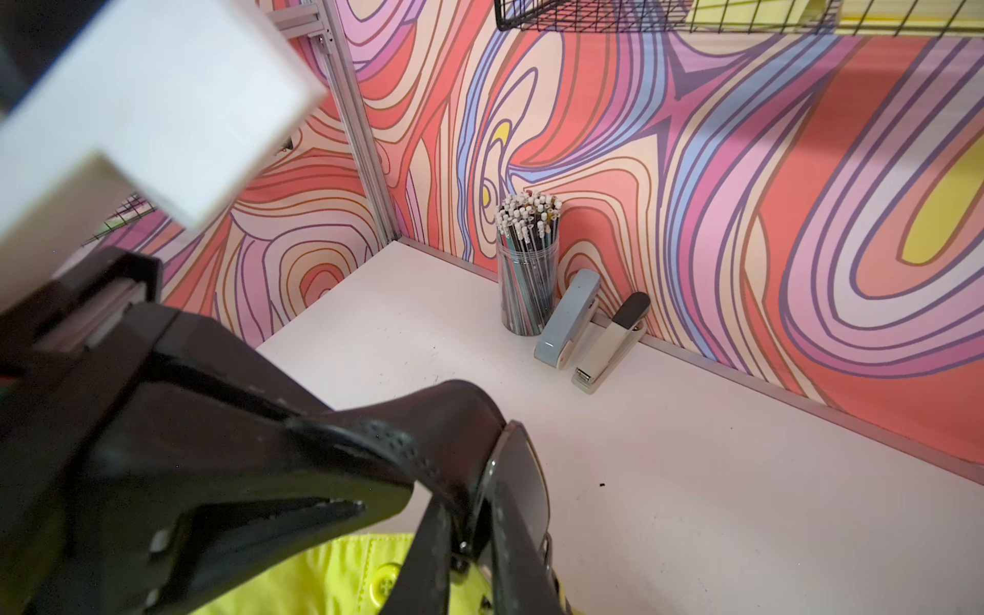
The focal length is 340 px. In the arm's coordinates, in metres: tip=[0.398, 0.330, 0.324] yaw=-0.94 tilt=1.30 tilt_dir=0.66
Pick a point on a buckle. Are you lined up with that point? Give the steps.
Buckle: pixel (525, 479)
Where the gripper would land, going straight down: (477, 502)
Offset right in the picture ≈ 0.014 m
Offset up in the picture ≈ 0.014 m
Picture right, in the arm's axes = (cos(yaw), sin(yaw)) = (cos(-0.94), sin(-0.94)) = (0.590, -0.808)
Picture up, in the arm's axes = (-sin(yaw), cos(yaw)) = (0.808, 0.590)
Move = offset right × picture right + offset up × picture up = 0.014 × (0.590, -0.808) + 0.014 × (0.808, 0.590) = (0.020, -0.003) m
Goal = tip + move = (0.398, 0.330) + (0.020, -0.003) = (0.418, 0.327) m
Distance to move = √(0.020² + (-0.003)²) = 0.02022 m
Lined up (within 0.02 m)? 0.02022 ≥ 0.02, so no
